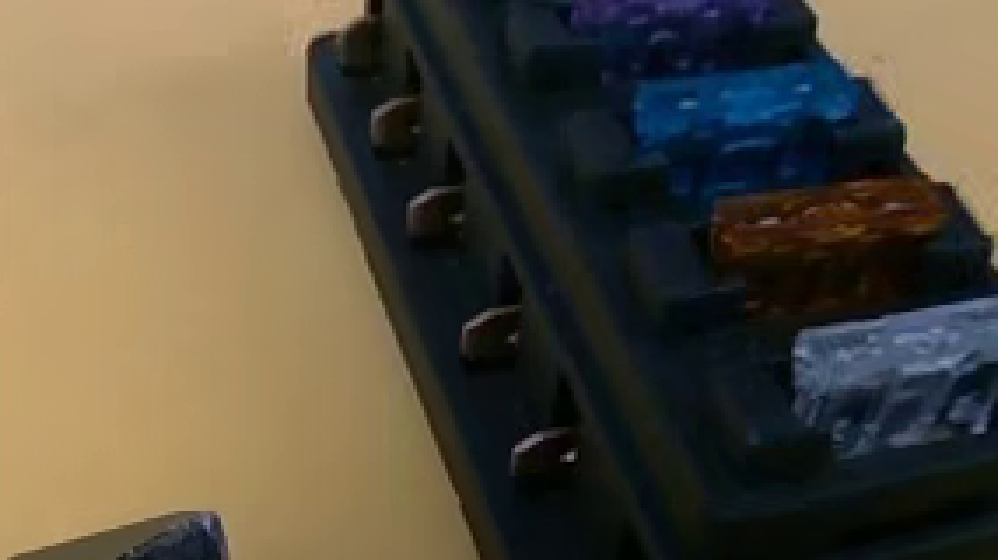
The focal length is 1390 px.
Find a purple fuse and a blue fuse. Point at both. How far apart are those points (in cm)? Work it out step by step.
Purple fuse: pixel (684, 19), depth ≈ 13.0 cm
Blue fuse: pixel (747, 131), depth ≈ 11.9 cm
Offset across the image ≈ 1.4 cm
Depth offset = 13.0 − 11.9 = 1.1 cm
Straight-line distance = √(offset across the image² + depth offset²) = √(1.4² + 1.1²) = 1.8 cm
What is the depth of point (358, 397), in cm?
14.2
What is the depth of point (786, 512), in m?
0.098
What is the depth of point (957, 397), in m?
0.106
